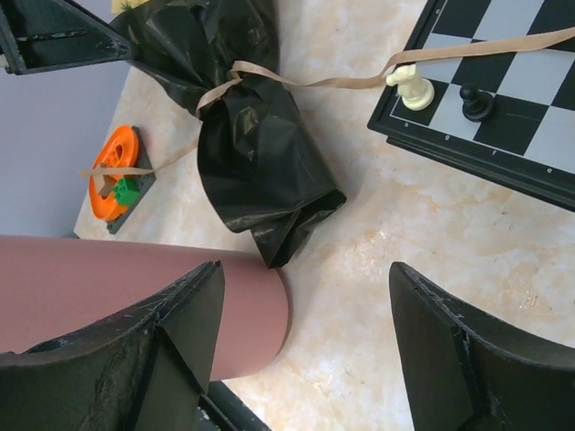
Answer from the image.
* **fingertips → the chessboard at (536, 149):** 184 mm
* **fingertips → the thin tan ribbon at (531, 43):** 229 mm
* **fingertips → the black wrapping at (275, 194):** 197 mm
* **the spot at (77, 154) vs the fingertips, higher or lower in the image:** higher
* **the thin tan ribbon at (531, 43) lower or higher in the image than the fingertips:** higher
